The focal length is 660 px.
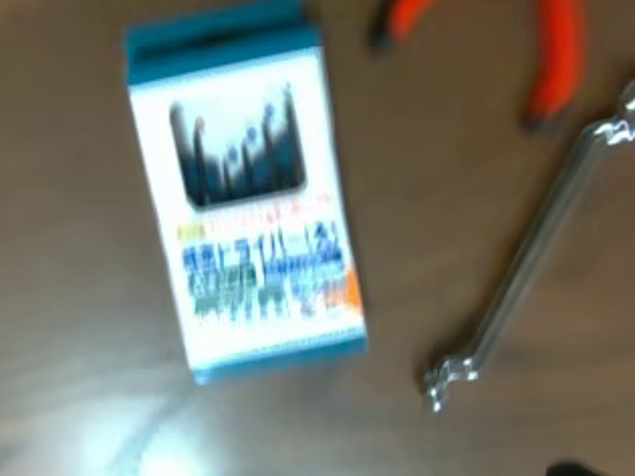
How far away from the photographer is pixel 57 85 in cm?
26.8

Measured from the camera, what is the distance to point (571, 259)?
12.31 inches

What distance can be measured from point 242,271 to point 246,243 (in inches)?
0.46

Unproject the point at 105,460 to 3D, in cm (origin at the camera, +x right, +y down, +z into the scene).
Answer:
(-10.0, 10.6, 29.3)

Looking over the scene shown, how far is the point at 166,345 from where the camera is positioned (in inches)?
11.42

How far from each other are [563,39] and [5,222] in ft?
0.811

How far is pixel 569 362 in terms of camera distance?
32.0 cm

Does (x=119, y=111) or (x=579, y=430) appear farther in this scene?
(x=579, y=430)

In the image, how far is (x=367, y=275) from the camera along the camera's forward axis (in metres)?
0.299

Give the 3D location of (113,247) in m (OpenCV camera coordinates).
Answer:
(-0.090, 0.004, 0.280)

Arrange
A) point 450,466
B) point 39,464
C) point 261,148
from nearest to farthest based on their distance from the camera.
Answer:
point 261,148, point 39,464, point 450,466

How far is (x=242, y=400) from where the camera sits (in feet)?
0.981

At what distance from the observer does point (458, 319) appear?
0.309m

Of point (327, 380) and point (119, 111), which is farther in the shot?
point (327, 380)

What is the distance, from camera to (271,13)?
0.278 metres

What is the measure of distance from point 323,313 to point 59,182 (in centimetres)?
12.7

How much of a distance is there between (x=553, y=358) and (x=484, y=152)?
0.101 meters

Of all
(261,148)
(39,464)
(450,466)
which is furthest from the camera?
(450,466)

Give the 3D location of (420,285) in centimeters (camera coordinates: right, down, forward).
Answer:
(4.5, 2.2, 30.4)

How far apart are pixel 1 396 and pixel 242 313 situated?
122 millimetres

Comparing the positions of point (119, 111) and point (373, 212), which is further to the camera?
point (373, 212)

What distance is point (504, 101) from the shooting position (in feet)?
0.978

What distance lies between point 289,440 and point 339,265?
93mm
